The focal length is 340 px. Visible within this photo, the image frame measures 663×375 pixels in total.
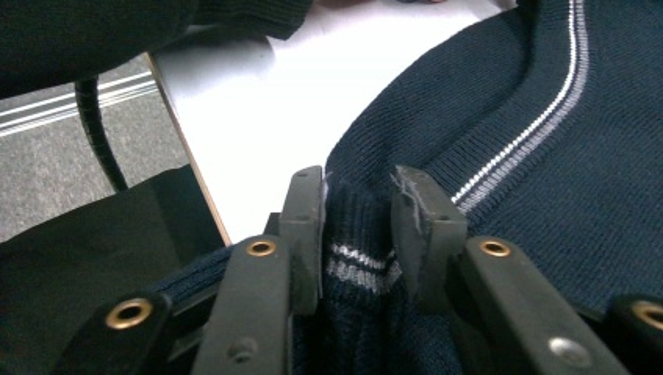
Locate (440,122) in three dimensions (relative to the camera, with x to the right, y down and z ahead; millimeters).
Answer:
(38, -22, 118)

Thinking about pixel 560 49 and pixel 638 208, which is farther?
pixel 560 49

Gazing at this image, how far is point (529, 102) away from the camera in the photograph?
0.12m

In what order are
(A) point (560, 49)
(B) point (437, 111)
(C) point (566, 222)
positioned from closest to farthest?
(C) point (566, 222) < (B) point (437, 111) < (A) point (560, 49)

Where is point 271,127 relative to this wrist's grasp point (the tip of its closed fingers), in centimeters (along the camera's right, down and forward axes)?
(-3.2, -3.0, 2.1)

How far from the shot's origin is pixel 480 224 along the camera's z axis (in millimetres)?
93

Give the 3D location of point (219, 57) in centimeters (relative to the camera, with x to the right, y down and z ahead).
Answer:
(-4.8, -5.6, 14.5)

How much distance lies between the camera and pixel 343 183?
96 mm

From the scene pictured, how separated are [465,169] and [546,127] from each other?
3.8 centimetres

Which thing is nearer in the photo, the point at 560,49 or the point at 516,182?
the point at 516,182

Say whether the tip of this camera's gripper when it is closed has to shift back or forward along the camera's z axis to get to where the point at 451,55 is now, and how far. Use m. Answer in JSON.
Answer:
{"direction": "forward", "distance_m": 0.037}

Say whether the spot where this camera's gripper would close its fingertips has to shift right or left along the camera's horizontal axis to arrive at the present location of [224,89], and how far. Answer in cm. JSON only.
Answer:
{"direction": "left", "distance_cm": 5.2}

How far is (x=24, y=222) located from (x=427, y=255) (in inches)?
40.89

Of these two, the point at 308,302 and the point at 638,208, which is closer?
the point at 308,302

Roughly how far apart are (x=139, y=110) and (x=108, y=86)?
0.431ft

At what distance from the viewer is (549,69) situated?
137mm

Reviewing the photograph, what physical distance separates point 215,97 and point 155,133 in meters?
0.90

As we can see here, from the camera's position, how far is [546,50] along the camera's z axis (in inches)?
5.80

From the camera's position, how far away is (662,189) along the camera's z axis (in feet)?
0.35

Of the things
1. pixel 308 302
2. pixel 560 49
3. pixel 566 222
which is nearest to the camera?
pixel 308 302

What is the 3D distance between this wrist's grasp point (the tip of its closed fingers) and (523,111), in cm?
6.5

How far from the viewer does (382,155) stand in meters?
0.10

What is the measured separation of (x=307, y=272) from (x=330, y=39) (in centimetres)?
12.2

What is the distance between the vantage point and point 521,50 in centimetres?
15.9

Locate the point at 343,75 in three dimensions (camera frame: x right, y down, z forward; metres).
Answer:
(0.005, -0.049, 0.150)

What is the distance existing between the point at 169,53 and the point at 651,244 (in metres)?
0.18

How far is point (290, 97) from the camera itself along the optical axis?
14.1 cm
